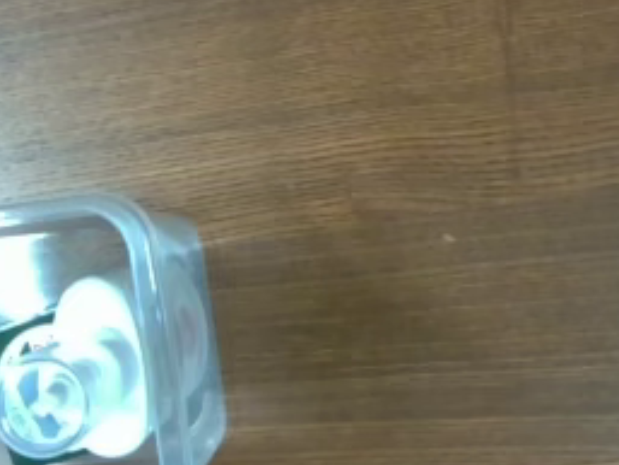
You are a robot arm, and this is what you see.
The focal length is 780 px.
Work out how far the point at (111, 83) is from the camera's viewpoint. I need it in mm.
~367 millimetres

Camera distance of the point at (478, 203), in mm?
~344 millimetres

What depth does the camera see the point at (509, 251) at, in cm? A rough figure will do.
~34 centimetres

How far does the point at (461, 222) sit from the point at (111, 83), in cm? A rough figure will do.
~17 centimetres

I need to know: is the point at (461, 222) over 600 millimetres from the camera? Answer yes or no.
No

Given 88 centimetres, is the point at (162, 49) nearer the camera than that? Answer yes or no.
Yes

